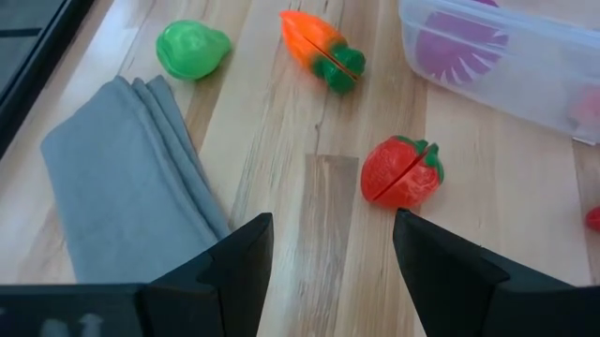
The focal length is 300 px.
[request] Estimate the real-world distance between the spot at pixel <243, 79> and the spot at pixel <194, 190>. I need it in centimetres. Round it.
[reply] The spot at pixel <243, 79> and the spot at pixel <194, 190> are 11 centimetres apart.
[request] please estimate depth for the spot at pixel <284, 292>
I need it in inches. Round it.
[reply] The depth of the spot at pixel <284, 292> is 8 inches.
